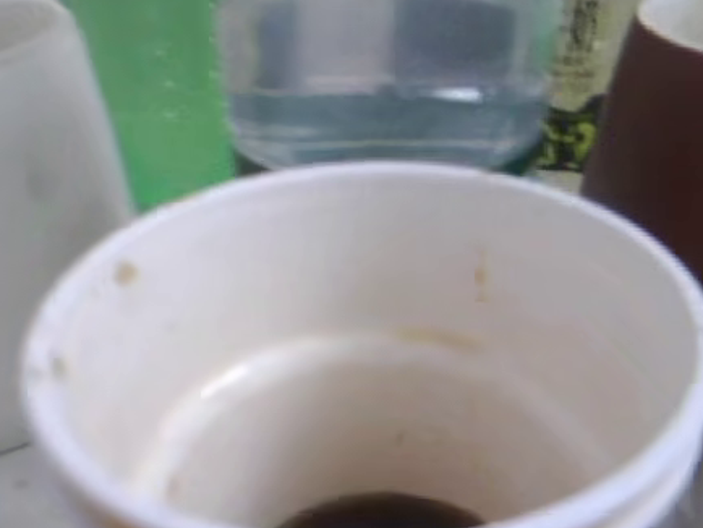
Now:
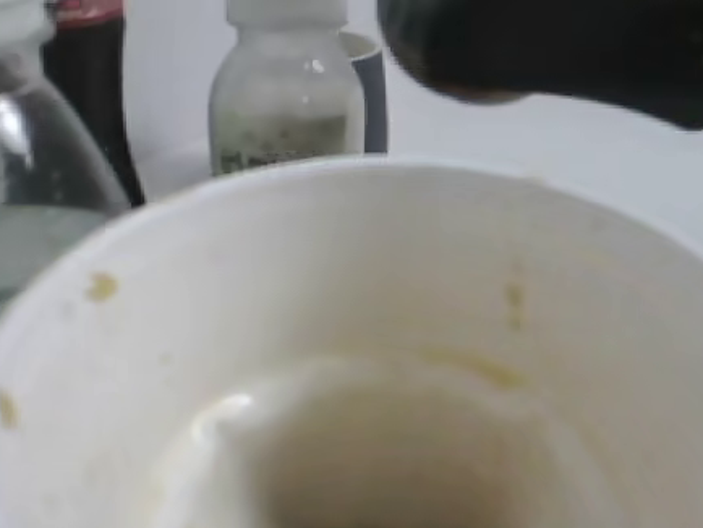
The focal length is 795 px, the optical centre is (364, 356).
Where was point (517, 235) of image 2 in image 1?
moved
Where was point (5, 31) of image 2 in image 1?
out of view
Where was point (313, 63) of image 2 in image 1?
out of view
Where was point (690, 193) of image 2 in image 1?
out of view
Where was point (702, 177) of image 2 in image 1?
out of view
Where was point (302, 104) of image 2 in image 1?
out of view
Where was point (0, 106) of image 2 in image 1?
out of view
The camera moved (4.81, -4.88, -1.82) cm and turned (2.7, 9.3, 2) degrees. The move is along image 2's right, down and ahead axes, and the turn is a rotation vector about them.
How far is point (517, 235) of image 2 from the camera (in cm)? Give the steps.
Match in image 1: it moved, so can't triangulate
Depth by eye ≈ 9.1 cm
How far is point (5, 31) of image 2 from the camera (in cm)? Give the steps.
Match in image 1: out of view, so can't triangulate
Depth by eye ≈ 12.0 cm
